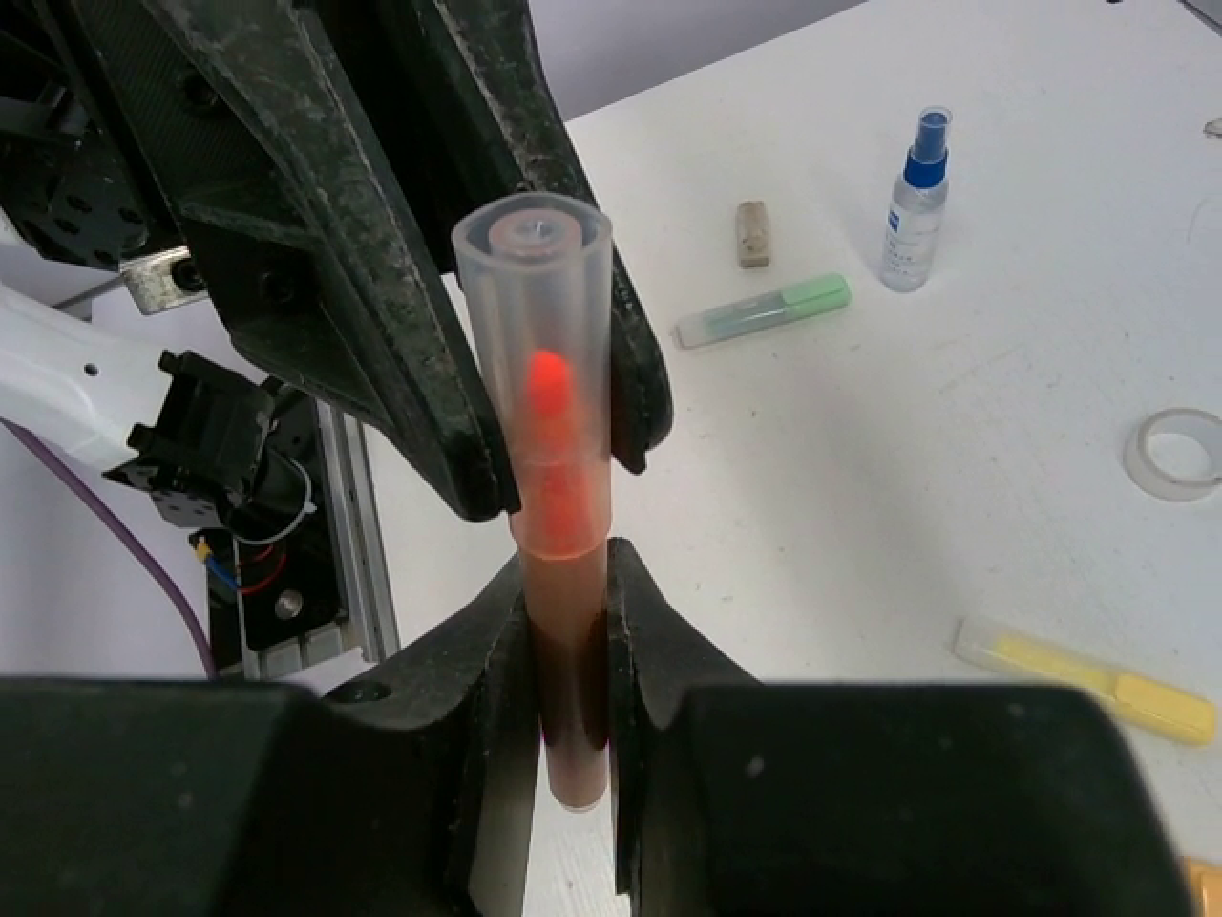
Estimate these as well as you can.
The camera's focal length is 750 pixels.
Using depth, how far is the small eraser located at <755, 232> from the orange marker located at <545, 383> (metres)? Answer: approximately 0.512 metres
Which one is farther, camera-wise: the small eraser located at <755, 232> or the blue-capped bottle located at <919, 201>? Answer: the small eraser
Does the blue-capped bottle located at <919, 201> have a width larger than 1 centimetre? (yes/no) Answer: yes
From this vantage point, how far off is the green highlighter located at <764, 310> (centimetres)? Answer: approximately 51.2 centimetres
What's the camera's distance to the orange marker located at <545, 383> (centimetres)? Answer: approximately 7.2 centimetres
